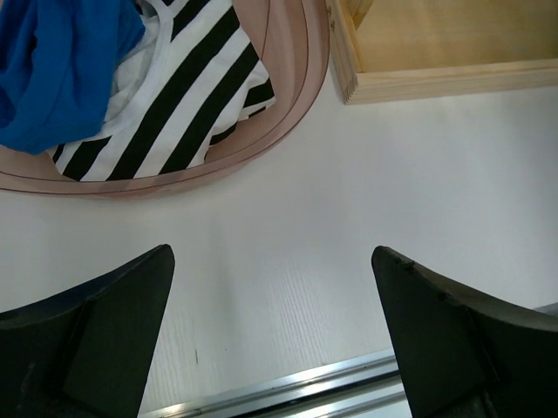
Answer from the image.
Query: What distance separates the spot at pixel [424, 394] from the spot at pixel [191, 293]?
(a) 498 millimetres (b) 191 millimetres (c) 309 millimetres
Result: c
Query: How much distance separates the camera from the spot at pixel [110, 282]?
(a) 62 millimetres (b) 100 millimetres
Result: b
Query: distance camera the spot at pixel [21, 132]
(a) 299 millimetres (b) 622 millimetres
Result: a
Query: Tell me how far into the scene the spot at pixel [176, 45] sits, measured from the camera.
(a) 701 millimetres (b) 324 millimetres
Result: b
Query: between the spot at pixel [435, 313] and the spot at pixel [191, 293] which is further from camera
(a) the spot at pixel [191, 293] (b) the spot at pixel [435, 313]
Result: a
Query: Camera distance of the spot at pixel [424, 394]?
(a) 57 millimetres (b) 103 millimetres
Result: b
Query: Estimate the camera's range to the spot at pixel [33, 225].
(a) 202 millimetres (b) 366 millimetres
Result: b
